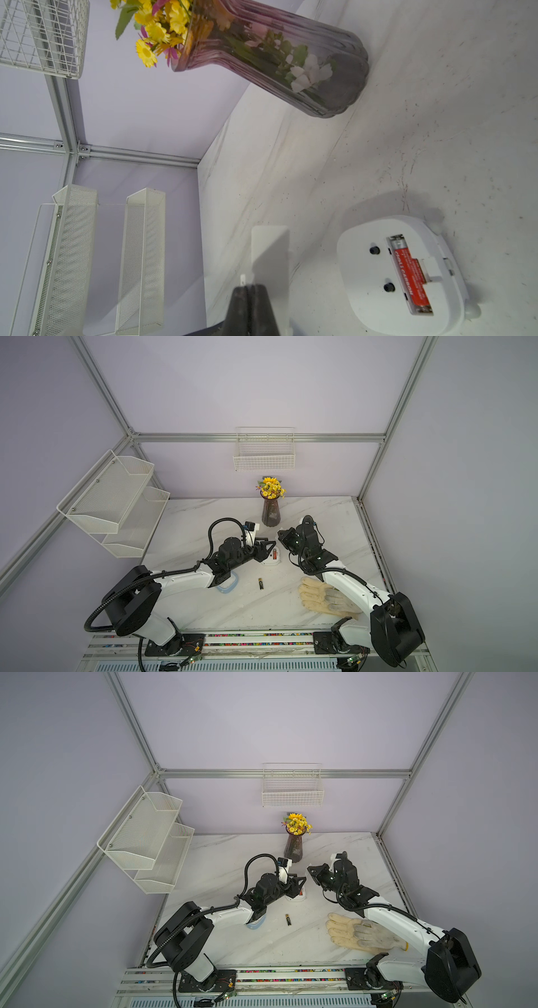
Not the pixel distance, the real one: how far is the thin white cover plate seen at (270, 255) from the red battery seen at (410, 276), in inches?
6.4 inches.
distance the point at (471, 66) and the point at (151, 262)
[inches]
25.2 inches.
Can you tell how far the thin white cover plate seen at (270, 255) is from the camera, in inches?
3.8 inches.
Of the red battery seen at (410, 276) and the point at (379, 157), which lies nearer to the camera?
The red battery seen at (410, 276).
